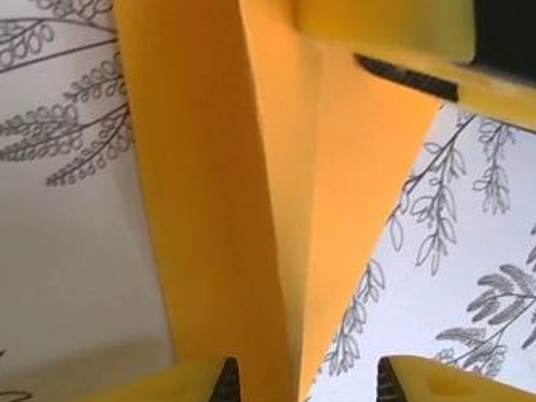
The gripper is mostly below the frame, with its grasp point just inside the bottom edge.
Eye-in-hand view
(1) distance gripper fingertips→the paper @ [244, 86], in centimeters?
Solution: 4.6cm away.
